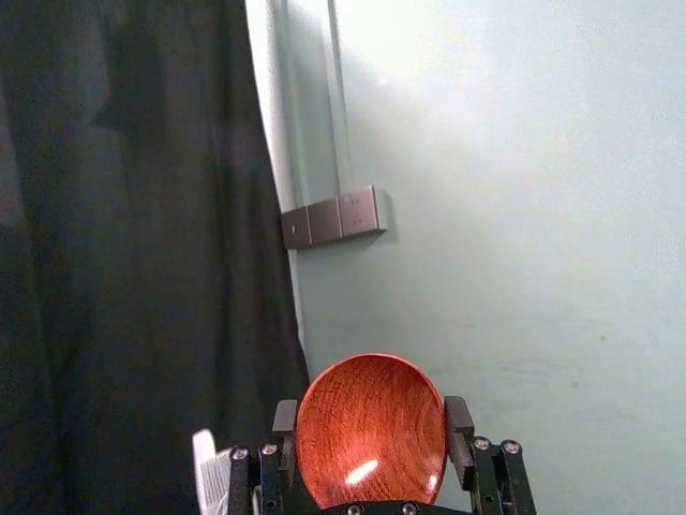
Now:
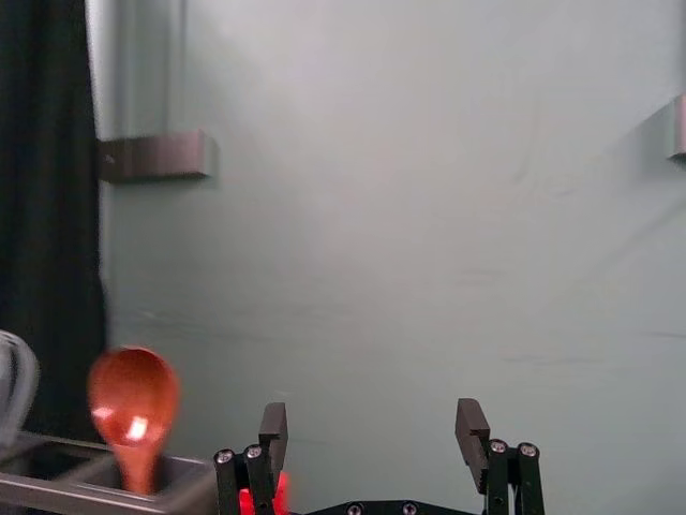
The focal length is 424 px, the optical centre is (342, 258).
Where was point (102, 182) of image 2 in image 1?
[289, 251]
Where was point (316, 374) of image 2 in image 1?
[539, 441]
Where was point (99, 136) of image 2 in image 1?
[281, 210]
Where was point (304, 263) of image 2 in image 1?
[506, 312]
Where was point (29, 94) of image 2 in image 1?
[225, 186]
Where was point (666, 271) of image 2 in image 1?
out of view
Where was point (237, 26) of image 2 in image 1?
[393, 74]
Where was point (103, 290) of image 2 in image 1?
[301, 351]
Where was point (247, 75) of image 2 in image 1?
[410, 120]
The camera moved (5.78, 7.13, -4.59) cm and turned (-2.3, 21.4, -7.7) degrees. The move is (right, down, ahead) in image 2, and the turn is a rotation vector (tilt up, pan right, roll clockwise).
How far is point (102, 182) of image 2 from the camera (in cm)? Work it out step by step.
Same point in image 1: (289, 251)
Lens distortion: small
With the camera's turn undone = (289, 251) rotated by (2.3, -21.4, 7.7) degrees = (115, 212)
Disparity in y = 212 - 182 = 30 px
Pixels from centre = 212 - 258 = -46 px
Depth = (focal length * move down - pixels from centre * move ahead) / disparity = (424 * 7.13 - (-46) * (-4.59)) / 30 = (3023.12 - 211.14) / 30 = 2811.98 / 30 = 93.7 cm
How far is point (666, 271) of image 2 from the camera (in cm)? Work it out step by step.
Same point in image 1: out of view, so can't triangulate
Depth ~ 63.3 cm
